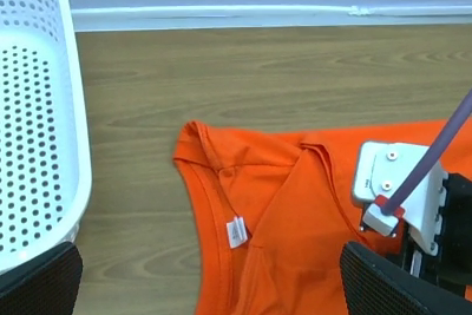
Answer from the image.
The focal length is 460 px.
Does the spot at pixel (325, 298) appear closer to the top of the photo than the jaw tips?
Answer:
no
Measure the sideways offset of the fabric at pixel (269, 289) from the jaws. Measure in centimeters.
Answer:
right 4.3
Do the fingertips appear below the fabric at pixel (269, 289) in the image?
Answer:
no
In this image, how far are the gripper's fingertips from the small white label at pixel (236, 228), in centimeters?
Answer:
28.3
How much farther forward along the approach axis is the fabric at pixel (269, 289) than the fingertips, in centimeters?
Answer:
11.1
